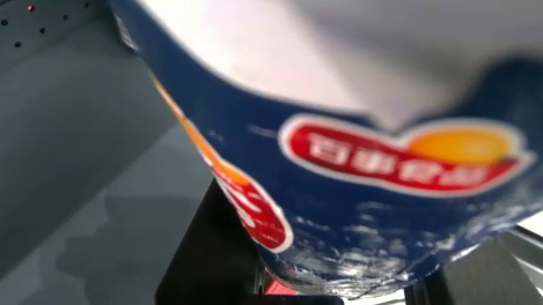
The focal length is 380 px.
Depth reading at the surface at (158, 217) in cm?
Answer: 28.5 centimetres.
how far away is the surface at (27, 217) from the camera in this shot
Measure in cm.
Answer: 27.4 centimetres.
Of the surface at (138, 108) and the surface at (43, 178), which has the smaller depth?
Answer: The surface at (43, 178).
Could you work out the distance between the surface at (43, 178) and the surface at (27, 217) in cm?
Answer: 3.1 centimetres.
